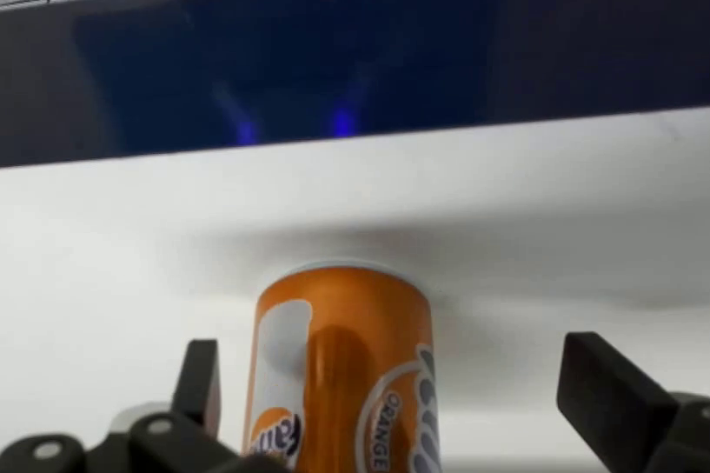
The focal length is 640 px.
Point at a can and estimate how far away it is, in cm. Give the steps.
Position in the image: (339, 365)
Opposite edges: (248, 392), (435, 382)
Span in the image = √((435 - 248)² + (392 - 382)²) = 187 px
Physical span ≈ 5.4 cm
Distance = focal length · physical span / span in the image = 640 · 5.4 / 187 = 18.5 cm
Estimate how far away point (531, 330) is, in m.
0.22
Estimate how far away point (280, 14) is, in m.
0.18
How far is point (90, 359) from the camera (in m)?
0.27
